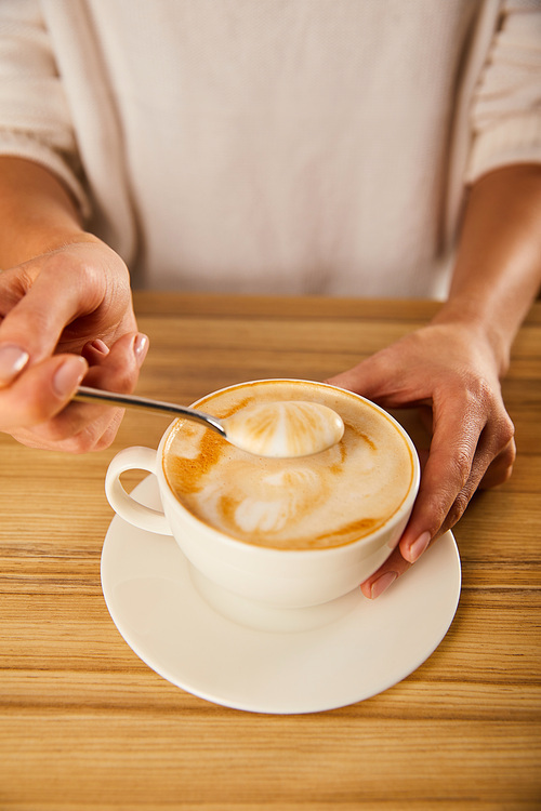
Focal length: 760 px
the white cup @ (x=261, y=567) observed depth (cm) = 28.2
width of the white cup @ (x=261, y=567) (cm) = 10.4
depth reading for the metal spoon (cm) = 33.1
